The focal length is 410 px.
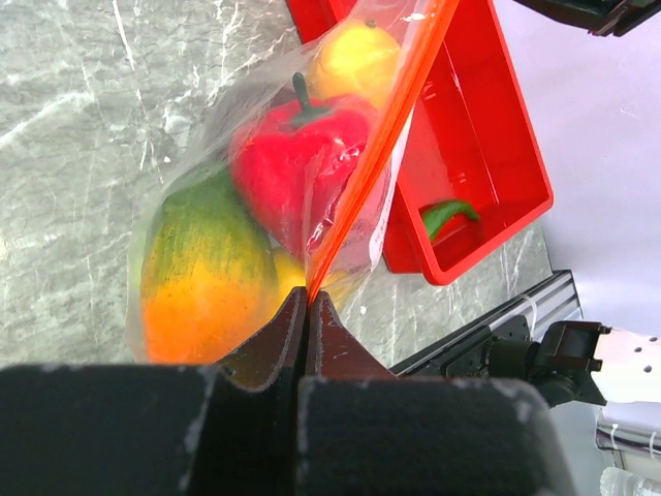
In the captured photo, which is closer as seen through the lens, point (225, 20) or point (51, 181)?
point (51, 181)

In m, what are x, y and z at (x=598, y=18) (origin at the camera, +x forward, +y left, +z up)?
(0.191, -0.129, 0.111)

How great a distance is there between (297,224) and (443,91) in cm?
48.8

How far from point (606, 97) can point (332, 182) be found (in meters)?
0.670

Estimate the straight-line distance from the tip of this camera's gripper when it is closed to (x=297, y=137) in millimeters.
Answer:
63

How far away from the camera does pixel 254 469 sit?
56mm

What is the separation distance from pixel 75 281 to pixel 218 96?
0.657ft

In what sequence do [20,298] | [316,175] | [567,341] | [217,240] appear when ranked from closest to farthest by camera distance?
[316,175], [217,240], [20,298], [567,341]

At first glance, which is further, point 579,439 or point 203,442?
point 579,439

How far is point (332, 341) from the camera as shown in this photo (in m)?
0.094

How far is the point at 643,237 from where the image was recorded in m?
0.629

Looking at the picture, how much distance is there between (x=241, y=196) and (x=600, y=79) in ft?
2.239

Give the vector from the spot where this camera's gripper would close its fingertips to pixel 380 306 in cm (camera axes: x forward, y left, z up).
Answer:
(30.5, -6.4, -4.5)

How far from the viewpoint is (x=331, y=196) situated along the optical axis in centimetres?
14.9

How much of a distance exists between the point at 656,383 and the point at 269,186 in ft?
1.362

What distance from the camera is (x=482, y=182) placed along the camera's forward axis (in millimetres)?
576

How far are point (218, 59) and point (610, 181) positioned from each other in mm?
622

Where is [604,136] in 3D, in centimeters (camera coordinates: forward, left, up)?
(63.4, -43.7, 18.0)

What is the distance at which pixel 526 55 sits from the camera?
0.692 metres

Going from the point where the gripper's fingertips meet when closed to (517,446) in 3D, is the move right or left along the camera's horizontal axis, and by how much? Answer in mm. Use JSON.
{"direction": "right", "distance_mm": 20}

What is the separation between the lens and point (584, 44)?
62.4cm

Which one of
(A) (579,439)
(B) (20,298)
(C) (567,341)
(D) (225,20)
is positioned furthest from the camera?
(A) (579,439)

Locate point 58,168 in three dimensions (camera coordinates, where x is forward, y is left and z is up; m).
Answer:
(0.291, 0.197, 0.059)

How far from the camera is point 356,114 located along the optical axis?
160 mm

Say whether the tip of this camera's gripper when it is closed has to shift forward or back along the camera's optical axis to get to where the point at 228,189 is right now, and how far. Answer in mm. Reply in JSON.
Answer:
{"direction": "forward", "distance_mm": 31}

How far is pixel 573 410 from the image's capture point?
677 millimetres
